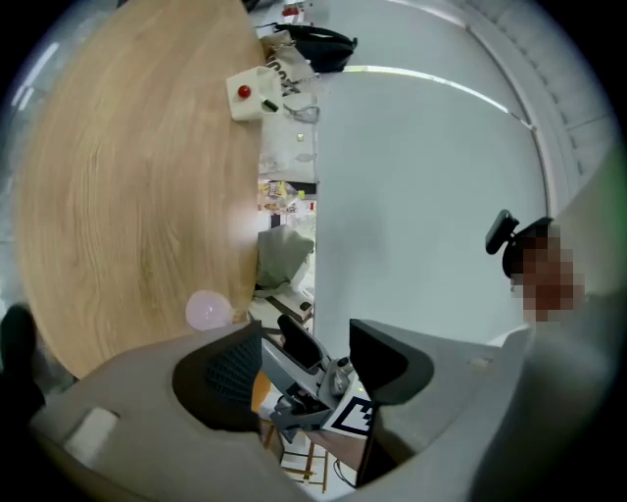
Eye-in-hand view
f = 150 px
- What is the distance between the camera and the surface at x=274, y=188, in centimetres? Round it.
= 52
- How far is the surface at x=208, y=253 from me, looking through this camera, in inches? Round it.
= 10
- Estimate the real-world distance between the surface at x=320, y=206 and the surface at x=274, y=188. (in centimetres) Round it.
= 23
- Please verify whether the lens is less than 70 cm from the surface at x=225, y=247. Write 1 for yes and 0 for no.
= 1
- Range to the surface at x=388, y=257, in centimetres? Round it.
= 62
